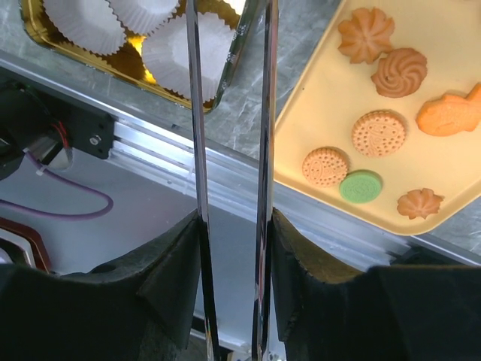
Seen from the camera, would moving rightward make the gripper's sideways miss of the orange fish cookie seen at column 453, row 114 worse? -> No
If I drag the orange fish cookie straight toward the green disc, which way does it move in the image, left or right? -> Left
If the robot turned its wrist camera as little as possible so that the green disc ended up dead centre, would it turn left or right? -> Right
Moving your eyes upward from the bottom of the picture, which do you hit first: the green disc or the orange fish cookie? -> The green disc
